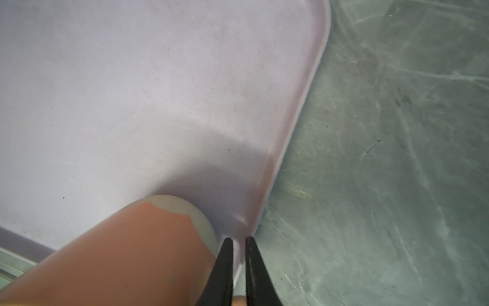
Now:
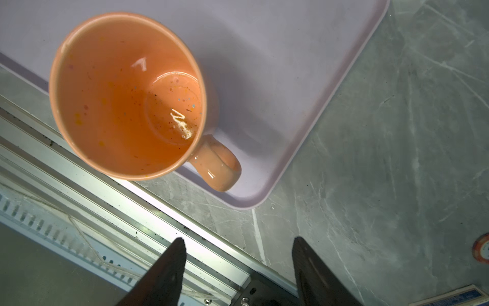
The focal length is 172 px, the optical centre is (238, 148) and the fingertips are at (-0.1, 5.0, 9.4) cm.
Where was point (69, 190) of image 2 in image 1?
out of view
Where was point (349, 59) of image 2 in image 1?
[294, 107]
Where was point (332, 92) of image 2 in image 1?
[280, 154]
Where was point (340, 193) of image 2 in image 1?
[331, 283]
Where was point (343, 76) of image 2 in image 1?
[290, 130]
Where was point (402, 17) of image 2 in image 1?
[364, 27]
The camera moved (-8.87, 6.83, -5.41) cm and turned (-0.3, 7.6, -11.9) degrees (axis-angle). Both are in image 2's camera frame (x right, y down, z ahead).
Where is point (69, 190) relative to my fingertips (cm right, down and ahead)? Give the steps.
In image 1: out of view, so can't triangulate
Depth ≈ 21.2 cm
Right of the camera ≈ -20.9 cm
Down from the camera ≈ 4.9 cm
Offset = (right, down, depth) − fingertips = (-20.9, 4.9, 21.2) − (-0.1, 5.0, 9.4) = (-20.8, -0.1, 11.8) cm
Would the fingertips close on that exact spot? no
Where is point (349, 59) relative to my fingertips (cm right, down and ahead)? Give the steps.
In image 1: (294, 107)
Lens distortion: small
Without the rotation = (294, 107) rotated by (0.3, -7.6, 11.9) degrees = (277, 117)
Disparity in x = 277 − 349 = -72 px
Pixels from centre = 277 − 238 = 39 px
Depth = (focal length × move right − pixels from centre × move ahead) ÷ disparity = (172 × (-8.87) − 39 × (-5.41)) ÷ (-72) = (-1525.64 − (-210.99)) ÷ (-72) = -1314.65 ÷ (-72) = 18.3 cm
Right of the camera ≈ 11.9 cm
Down from the camera ≈ -8.9 cm
Offset = (right, down, depth) − fingertips = (11.9, -8.9, 18.3) − (-0.1, 5.0, 9.4) = (12.0, -13.9, 8.9) cm
Would the fingertips close on that exact spot? no
